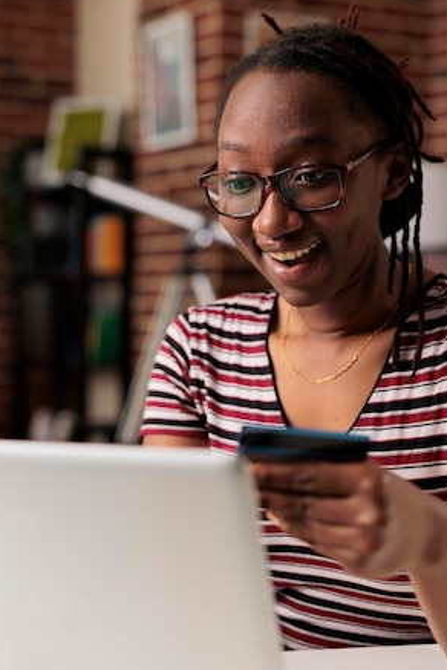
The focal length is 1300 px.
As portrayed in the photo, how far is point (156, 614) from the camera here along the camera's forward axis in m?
0.77

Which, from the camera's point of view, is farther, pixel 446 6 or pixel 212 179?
pixel 446 6

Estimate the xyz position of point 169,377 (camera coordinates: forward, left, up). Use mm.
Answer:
(1537, 64, -49)

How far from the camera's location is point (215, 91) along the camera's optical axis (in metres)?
4.69

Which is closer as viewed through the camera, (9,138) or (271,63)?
(271,63)

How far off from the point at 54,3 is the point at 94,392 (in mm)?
1867

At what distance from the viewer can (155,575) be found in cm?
76

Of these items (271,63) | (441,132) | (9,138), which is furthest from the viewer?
(9,138)

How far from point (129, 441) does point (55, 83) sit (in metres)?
2.29

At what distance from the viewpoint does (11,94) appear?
6.01 metres

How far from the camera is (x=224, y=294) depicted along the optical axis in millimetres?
4736

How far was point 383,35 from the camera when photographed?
499cm

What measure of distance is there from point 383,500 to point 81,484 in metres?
0.21

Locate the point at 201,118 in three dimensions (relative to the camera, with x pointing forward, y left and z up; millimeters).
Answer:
(4798, 82, 801)

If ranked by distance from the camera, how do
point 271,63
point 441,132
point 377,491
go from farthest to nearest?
point 441,132 → point 271,63 → point 377,491

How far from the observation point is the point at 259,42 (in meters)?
4.72

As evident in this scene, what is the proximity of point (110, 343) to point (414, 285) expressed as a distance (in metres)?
4.03

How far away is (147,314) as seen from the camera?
5108 millimetres

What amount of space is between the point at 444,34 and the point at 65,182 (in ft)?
5.58

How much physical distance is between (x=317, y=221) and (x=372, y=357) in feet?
0.61

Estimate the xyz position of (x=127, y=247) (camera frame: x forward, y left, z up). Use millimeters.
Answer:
(5222, 384, 353)

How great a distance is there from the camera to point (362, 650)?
4.01 ft
